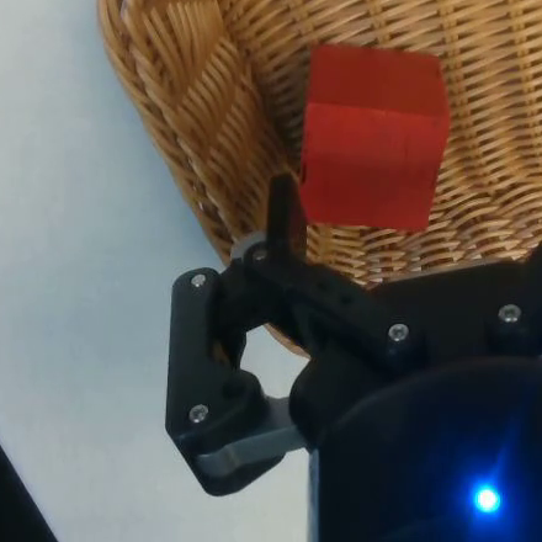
To slide the red block at <370, 137> toward the centre of the photo, which side of it should you push on, left or right? -> right
Would the wicker basket at <173, 62> get closer to the centre if the camera's view shifted left? -> yes
If this photo were flipped vertically, which side would the wicker basket at <173, 62> be on, right or left? -> left
